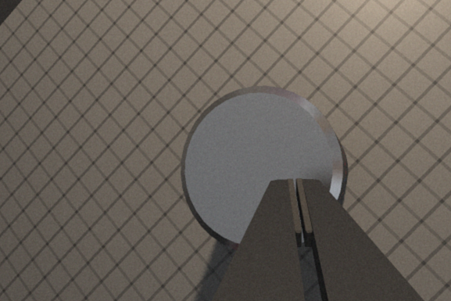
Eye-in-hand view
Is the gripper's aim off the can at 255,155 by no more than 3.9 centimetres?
Yes
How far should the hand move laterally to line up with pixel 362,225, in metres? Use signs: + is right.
0.058
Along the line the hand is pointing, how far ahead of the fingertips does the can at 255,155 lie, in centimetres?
4.6
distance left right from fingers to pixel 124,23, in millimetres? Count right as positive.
-122
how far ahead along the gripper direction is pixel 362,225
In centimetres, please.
10.7
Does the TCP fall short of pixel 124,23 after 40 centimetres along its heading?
No
